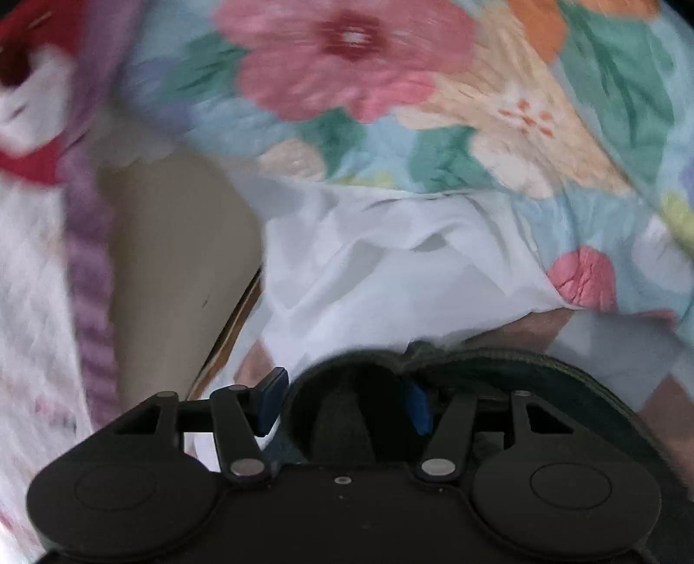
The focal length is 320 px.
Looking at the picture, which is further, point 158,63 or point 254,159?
point 254,159

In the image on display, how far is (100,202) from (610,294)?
1.020 ft

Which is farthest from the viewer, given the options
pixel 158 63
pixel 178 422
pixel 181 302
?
pixel 181 302

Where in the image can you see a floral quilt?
[347, 87]

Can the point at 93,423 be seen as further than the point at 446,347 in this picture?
Yes

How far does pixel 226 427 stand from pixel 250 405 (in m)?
0.03

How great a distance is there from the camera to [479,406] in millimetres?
83

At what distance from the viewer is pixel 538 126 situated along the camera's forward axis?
14.1cm

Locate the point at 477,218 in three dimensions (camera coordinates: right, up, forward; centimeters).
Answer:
(7.2, 4.3, 16.2)

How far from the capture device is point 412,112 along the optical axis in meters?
0.17

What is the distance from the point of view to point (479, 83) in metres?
0.15

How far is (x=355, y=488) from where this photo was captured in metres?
0.05

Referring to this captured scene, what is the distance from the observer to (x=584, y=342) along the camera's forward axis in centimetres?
12.2

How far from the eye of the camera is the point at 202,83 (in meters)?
0.16

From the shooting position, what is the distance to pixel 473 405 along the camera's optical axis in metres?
0.08

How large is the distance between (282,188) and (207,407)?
0.646 ft

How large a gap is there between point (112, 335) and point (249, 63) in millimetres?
283

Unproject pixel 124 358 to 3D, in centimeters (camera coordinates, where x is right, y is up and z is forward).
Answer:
(-25.1, -6.9, 30.5)
